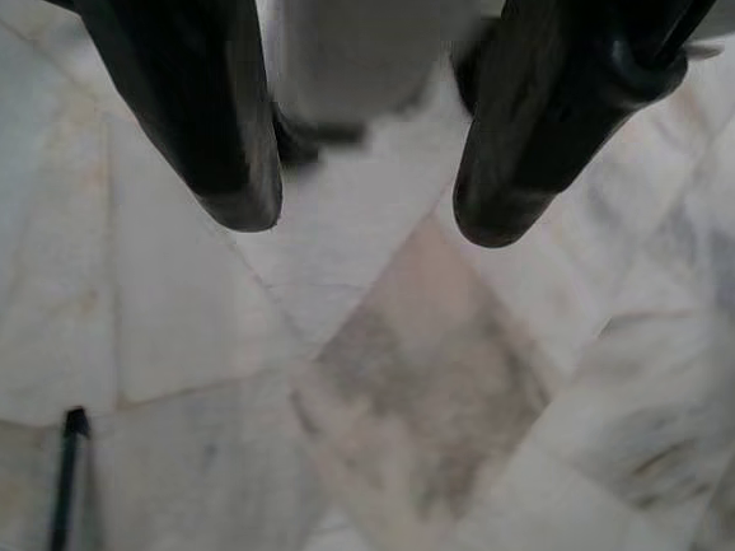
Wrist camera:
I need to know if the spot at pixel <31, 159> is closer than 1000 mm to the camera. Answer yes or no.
Yes.

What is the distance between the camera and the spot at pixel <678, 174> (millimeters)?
Roughly 745 mm from the viewpoint.

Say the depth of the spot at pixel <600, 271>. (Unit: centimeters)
It's roughly 72.9 cm from the lens.

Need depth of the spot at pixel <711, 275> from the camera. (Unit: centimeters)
Maybe 78.6 cm.

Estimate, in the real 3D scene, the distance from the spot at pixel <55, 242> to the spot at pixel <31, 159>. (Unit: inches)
It's about 3.7 in.

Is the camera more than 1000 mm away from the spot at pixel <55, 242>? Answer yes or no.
No.

